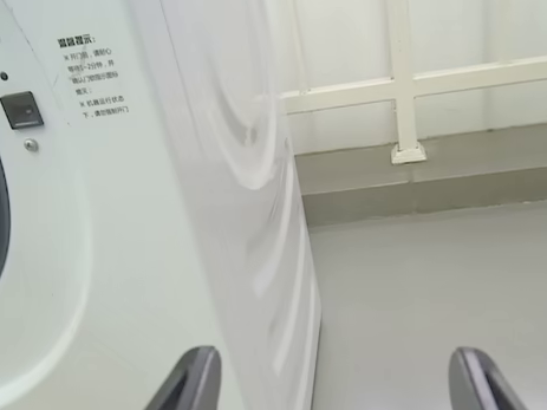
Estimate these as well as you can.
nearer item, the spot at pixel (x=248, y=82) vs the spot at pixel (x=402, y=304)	the spot at pixel (x=248, y=82)
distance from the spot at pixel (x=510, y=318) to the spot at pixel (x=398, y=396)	24.9 cm
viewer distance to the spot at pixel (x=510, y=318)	88.4 cm
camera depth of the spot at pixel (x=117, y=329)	45.8 cm
